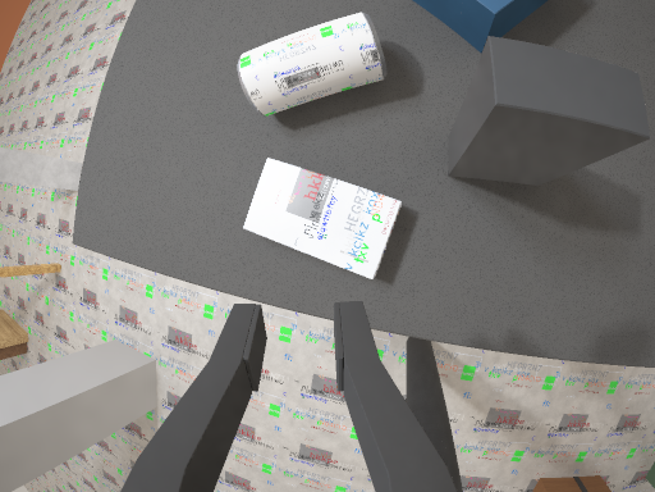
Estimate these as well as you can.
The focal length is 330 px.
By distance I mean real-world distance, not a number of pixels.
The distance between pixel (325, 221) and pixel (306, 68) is 12.8 centimeters.
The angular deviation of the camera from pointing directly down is 13°.
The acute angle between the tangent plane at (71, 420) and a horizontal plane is 90°.
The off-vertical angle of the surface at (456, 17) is 0°.
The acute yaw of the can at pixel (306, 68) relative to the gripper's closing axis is 12°.
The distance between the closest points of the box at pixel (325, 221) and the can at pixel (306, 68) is 4.1 centimeters.
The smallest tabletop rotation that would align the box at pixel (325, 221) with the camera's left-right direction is 20°.
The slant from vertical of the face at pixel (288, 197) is 90°.
